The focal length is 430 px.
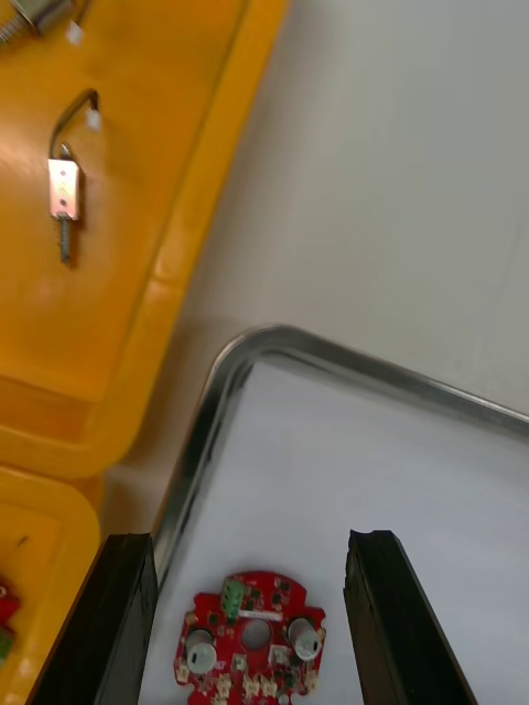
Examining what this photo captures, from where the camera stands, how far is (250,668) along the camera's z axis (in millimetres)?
259

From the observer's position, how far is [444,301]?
11.51 inches

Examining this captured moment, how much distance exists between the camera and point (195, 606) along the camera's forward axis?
0.844ft

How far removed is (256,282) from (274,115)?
4.04 inches

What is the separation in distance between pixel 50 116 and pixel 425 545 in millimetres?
354

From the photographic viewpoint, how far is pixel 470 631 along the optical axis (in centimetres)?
30.3

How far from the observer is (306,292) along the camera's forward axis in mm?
271

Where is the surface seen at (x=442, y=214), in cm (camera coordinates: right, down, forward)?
(12.7, -8.6, 28.9)

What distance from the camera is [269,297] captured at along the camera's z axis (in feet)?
0.87

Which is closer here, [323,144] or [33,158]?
[33,158]

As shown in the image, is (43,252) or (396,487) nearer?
(43,252)

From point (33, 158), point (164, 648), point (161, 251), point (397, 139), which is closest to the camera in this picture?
point (161, 251)

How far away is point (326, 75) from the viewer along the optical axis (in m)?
0.27

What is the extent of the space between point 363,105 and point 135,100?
14.1cm

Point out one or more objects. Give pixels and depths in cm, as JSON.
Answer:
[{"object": "board", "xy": [252, 653], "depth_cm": 26.1}]

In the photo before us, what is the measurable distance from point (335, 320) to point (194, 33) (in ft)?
0.62

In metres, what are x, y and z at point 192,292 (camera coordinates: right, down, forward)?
(-0.036, -0.029, 0.256)

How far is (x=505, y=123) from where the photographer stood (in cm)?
29.7
